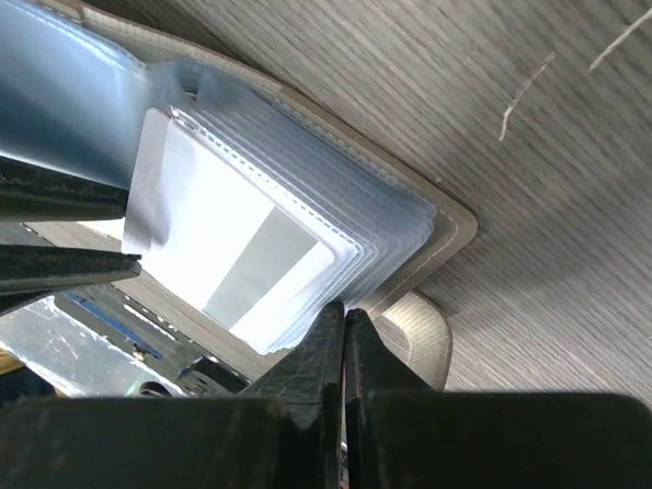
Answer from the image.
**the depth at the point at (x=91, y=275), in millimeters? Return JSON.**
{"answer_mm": 136}

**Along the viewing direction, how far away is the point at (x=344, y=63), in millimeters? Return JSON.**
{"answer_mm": 99}

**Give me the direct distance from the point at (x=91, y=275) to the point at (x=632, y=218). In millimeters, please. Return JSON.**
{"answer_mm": 137}

